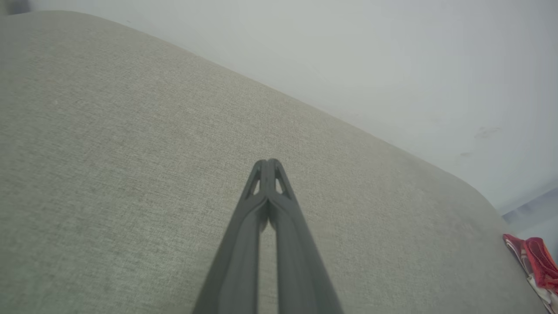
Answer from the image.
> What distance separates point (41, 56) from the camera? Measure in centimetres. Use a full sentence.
From the lens, point (41, 56) is about 23.1 centimetres away.
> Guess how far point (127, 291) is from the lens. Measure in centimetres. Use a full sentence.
Relative to the camera, point (127, 291) sits at a depth of 12.9 centimetres.
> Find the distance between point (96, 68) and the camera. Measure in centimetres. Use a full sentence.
From where the picture was taken, point (96, 68) is about 25.3 centimetres away.
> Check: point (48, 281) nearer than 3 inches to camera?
no
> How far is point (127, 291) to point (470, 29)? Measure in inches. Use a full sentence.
The vector from point (127, 291) to point (470, 29) has a length of 30.8 inches.
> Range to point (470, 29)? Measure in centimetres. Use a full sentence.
Point (470, 29) has a depth from the camera of 50.2 centimetres.
